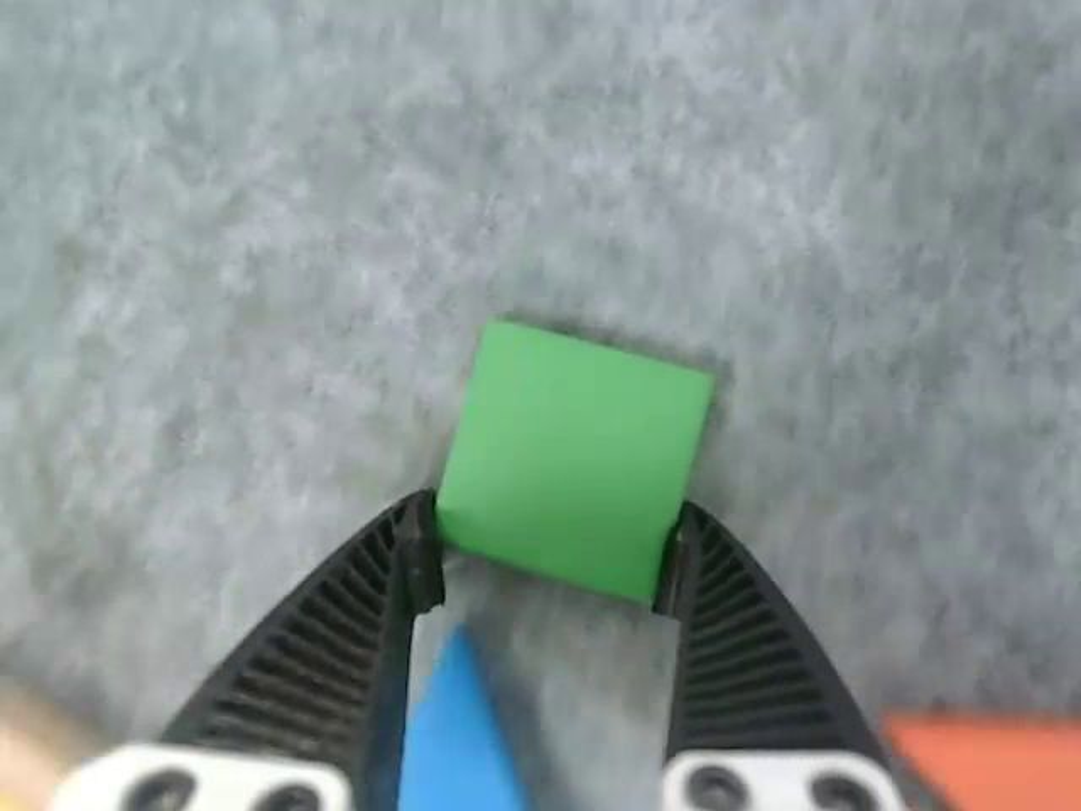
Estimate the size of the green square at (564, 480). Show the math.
Physical size: about 3.6 cm
Endpoints: (539, 574), (601, 346)
Size in pixels = sqrt((601 - 539)^2 + (574 - 346)^2) = 236 px
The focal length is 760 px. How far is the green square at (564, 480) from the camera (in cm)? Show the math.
Distance from the camera = focal length * physical size / size in pixels = 760 * 3.6 / 236 = 11.6 cm
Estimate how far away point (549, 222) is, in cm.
12.4
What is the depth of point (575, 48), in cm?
12.4
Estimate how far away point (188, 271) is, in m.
0.123
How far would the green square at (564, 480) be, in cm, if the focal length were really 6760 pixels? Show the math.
Distance from the camera = focal length * physical size / size in pixels = 6760 * 3.6 / 236 = 103.1 cm
